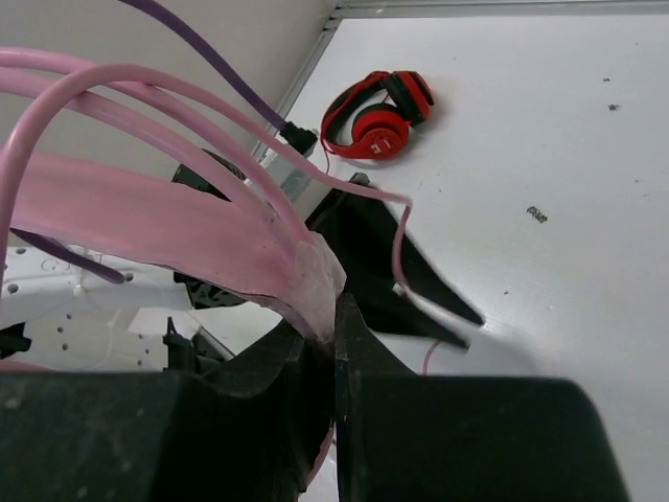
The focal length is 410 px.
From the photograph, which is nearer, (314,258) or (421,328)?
(314,258)

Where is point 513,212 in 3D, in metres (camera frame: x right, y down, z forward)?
(0.224, -0.046, 0.538)

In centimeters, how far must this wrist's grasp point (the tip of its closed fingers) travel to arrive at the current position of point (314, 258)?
3.8

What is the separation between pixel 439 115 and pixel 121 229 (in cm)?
63.0

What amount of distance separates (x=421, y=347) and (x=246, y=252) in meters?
0.469

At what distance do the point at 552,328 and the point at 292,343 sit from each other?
45.4 cm

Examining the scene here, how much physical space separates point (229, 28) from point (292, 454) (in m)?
0.888

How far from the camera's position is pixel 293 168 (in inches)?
8.73

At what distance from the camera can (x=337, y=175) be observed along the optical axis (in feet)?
2.366

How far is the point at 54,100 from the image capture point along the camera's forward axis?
3.44 inches

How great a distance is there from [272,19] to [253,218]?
0.889 meters

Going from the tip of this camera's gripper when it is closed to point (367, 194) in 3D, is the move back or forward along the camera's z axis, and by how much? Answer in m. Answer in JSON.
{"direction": "forward", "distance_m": 0.118}

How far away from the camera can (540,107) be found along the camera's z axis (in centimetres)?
57.1

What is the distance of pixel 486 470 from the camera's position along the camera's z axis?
2.9 centimetres

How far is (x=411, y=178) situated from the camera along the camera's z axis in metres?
0.640

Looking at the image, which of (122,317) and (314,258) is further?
(122,317)

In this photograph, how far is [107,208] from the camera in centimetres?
10.0

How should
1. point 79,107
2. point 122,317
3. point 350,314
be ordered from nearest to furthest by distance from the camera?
point 79,107 → point 350,314 → point 122,317

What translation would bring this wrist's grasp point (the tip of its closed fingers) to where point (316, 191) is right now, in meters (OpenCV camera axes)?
(-0.012, -0.055, 0.116)

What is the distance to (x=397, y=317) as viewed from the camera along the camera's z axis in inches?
10.96

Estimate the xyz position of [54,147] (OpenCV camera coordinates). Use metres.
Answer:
(-0.469, -0.162, 0.658)

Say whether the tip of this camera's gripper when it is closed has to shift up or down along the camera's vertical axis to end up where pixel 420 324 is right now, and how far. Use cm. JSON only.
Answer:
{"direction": "down", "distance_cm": 3.3}

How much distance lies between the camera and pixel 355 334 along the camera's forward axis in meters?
0.100

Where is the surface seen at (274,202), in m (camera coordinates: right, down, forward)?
(-0.020, -0.013, 0.116)

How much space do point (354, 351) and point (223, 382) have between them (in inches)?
1.19

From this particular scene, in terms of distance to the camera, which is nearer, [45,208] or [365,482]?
[365,482]

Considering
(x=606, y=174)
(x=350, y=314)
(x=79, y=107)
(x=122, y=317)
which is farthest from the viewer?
(x=122, y=317)
